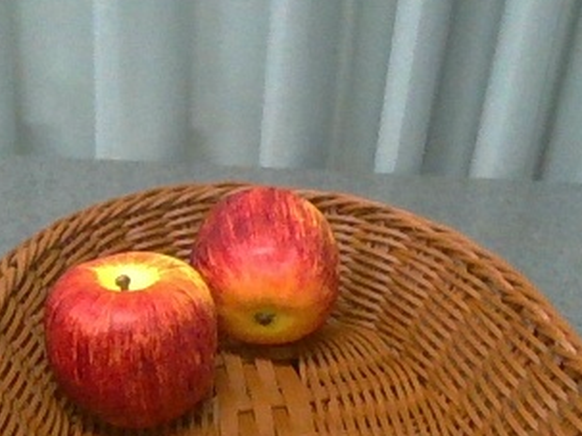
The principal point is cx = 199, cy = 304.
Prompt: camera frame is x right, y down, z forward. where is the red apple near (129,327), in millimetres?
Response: (-26, 9, 292)

